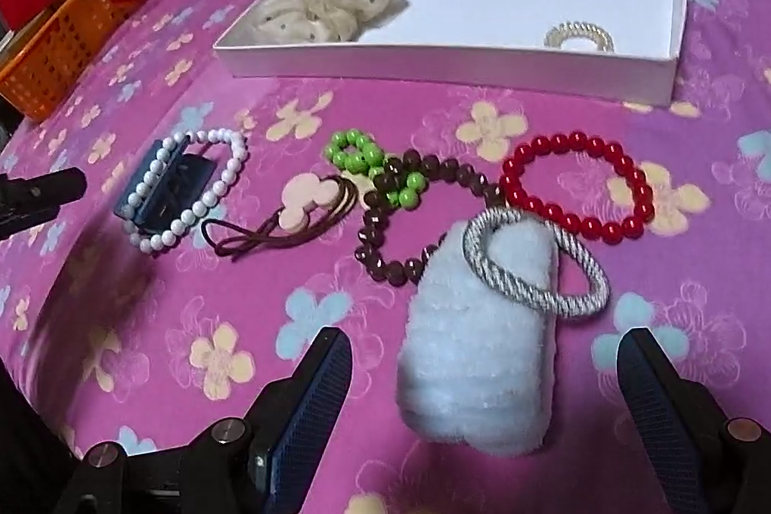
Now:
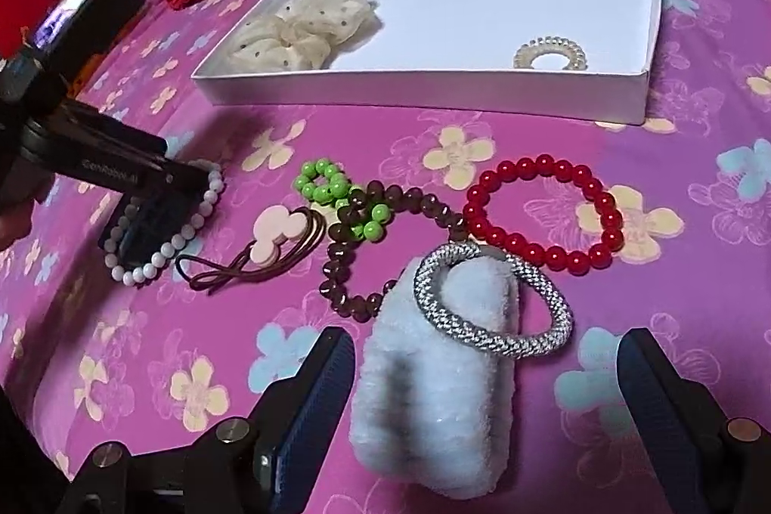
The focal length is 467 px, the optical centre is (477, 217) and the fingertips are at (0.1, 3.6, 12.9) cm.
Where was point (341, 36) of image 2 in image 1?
[368, 13]
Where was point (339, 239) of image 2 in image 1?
[375, 206]
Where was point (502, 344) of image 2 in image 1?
[551, 301]
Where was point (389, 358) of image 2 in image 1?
[438, 315]
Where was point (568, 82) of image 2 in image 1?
[596, 63]
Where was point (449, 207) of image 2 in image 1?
[485, 177]
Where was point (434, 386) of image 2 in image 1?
[485, 341]
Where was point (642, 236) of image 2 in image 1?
[671, 210]
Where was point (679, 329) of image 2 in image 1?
[707, 296]
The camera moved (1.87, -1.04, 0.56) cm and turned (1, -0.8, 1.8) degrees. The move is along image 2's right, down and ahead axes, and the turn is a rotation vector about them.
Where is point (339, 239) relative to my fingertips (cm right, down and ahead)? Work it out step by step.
Match in image 1: (375, 206)
Lens distortion: small
Without the rotation = (375, 206) rotated by (-1, 0.8, -1.8) degrees = (382, 217)
Shift in x = 382 - 339 = 43 px
Pixels from centre = 382 - 477 = -95 px
Depth = (focal length * move right - pixels from centre * move ahead) / shift = (467 * 1.87 - (-95) * 0.56) / 43 = (873.29 - (-53.2)) / 43 = 926.49 / 43 = 21.5 cm
Right of the camera ~ -6.6 cm
Down from the camera ~ 1.1 cm
Offset = (right, down, depth) - fingertips = (-6.6, 1.1, 21.5) - (0.1, 3.6, 12.9) = (-6.7, -2.5, 8.6) cm
Would closing now pinch that exact spot? no
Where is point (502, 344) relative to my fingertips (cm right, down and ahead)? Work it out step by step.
Match in image 1: (551, 301)
Lens distortion: small
Without the rotation = (551, 301) rotated by (-1, 0.8, -1.8) degrees = (561, 307)
Shift in x = 561 - 502 = 59 px
Pixels from centre = 561 - 477 = 84 px
Depth = (focal length * move right - pixels from centre * move ahead) / shift = (467 * 1.87 - 84 * 0.56) / 59 = (873.29 - 47.04) / 59 = 826.25 / 59 = 14.0 cm
Right of the camera = (x - centre x) * depth / focal length = (502 - 477) * 14.0 / 467 = 0.7 cm
Down from the camera = (y - centre y) * depth / focal length = (344 - 217) * 14.0 / 467 = 3.8 cm
Offset = (right, down, depth) - fingertips = (0.7, 3.8, 14.0) - (0.1, 3.6, 12.9) = (0.6, 0.2, 1.1) cm
Would closing now pinch that exact spot? maybe
